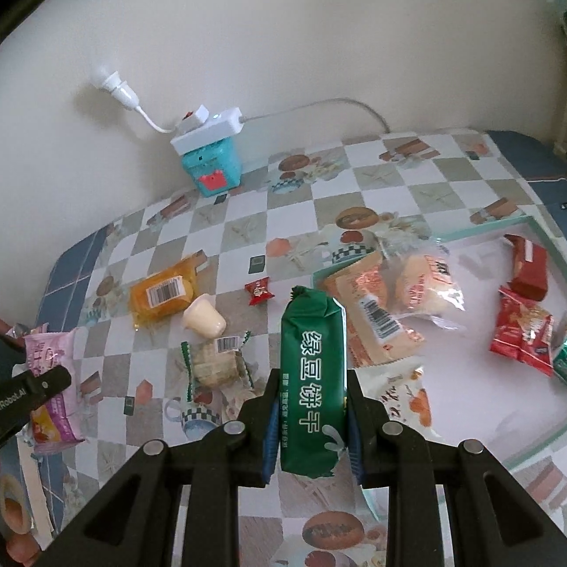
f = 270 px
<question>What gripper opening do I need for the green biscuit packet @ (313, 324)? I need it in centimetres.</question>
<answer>2.3 cm</answer>
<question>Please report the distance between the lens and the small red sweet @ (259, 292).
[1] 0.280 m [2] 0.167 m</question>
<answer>1</answer>
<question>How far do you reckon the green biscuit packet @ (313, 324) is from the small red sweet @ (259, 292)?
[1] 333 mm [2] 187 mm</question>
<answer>2</answer>
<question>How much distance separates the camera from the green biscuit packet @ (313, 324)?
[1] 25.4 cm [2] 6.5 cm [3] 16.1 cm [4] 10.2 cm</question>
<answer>4</answer>
